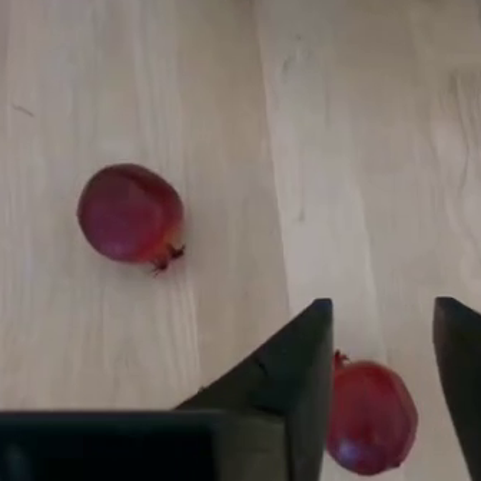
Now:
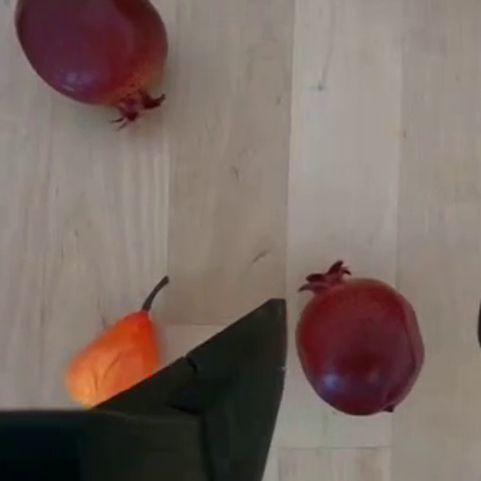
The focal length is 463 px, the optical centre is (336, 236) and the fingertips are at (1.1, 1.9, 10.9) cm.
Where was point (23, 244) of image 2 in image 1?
[85, 378]
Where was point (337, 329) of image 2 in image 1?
[345, 406]
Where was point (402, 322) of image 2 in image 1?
[395, 394]
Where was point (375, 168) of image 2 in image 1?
[354, 269]
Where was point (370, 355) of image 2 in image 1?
[373, 424]
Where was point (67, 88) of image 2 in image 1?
[116, 254]
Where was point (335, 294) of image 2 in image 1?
[339, 378]
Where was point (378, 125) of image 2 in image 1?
[350, 236]
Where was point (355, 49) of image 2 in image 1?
[322, 185]
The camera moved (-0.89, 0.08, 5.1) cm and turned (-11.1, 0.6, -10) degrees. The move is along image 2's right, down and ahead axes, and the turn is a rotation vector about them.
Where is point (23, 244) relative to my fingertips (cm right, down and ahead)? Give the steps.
In image 1: (85, 378)
Lens distortion: small
With the camera's turn undone = (85, 378) rotated by (11.1, -0.6, 10) degrees = (74, 241)
Disparity in x = 74 - 23 = 51 px
Pixels from centre = 74 - 336 = -262 px
Depth = (focal length · move right - pixels from centre · move ahead) / disparity = (463 · (-0.89) - (-262) · 5.1) / 51 = (-412.07 - (-1336.2)) / 51 = 924.13 / 51 = 18.1 cm
Right of the camera = (x - centre x) · depth / focal length = (23 - 336) · 18.1 / 463 = -12.2 cm
Down from the camera = (y - centre y) · depth / focal length = (244 - 236) · 18.1 / 463 = 0.3 cm
Offset = (right, down, depth) - fingertips = (-12.2, 0.3, 18.1) - (1.1, 1.9, 10.9) = (-13.3, -1.6, 7.2) cm
Between the fingers? no
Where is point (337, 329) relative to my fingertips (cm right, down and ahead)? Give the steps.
In image 1: (345, 406)
Lens distortion: small
With the camera's turn undone = (345, 406) rotated by (11.1, -0.6, 10) degrees = (319, 309)
Disparity in y = 309 - 329 = -20 px
Pixels from centre = 309 - 236 = 73 px
Depth = (focal length · move down - pixels from centre · move ahead) / disparity = (463 · 0.08 - 73 · 5.1) / (-20) = (37.04 - 372.3) / (-20) = -335.26 / (-20) = 16.8 cm
Right of the camera = (x - centre x) · depth / focal length = (337 - 336) · 16.8 / 463 = 0.0 cm
Down from the camera = (y - centre y) · depth / focal length = (329 - 236) · 16.8 / 463 = 3.4 cm
Offset = (right, down, depth) - fingertips = (0.0, 3.4, 16.8) - (1.1, 1.9, 10.9) = (-1.1, 1.5, 5.9) cm
Between the fingers? no
